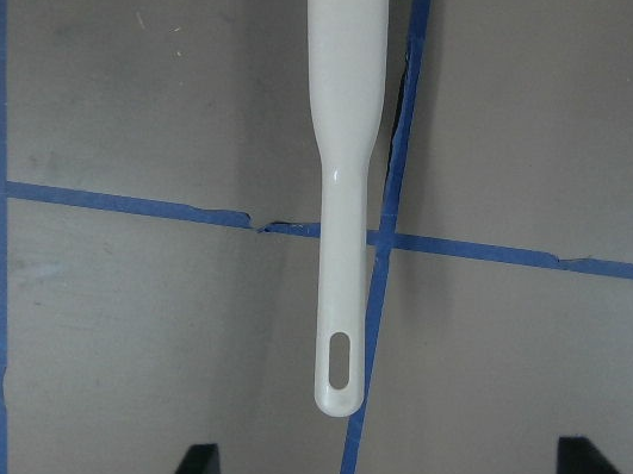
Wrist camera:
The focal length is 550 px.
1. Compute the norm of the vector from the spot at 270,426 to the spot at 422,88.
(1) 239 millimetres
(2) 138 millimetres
(1) 239 millimetres
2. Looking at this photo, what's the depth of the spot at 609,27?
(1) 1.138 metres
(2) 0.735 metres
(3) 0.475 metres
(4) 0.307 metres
(4) 0.307 metres
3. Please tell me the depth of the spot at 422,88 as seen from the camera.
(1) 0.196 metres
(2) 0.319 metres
(2) 0.319 metres
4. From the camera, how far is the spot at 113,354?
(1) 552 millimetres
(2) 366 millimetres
(2) 366 millimetres
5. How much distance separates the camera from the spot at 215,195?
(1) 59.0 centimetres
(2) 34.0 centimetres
(2) 34.0 centimetres
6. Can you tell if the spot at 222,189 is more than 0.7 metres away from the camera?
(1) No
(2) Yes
(1) No
